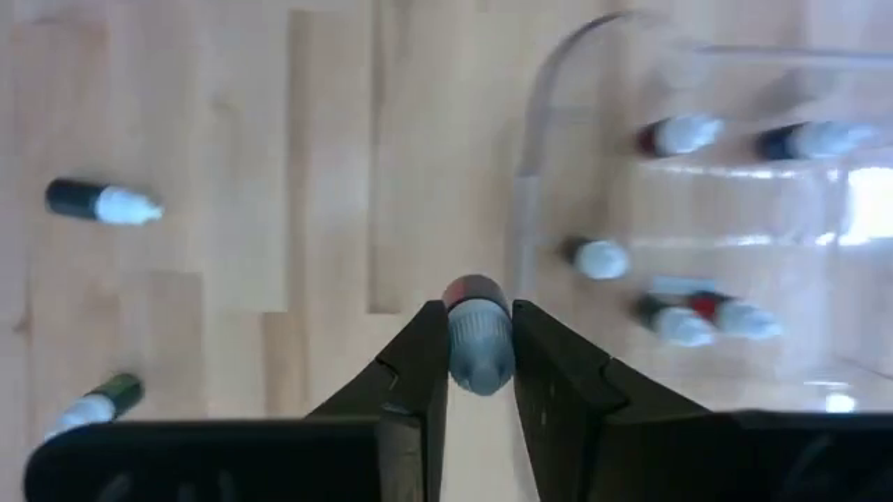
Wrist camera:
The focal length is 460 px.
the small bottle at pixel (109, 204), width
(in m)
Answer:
Around 0.017 metres.
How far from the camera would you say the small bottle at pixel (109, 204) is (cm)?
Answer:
Around 21.6 centimetres.
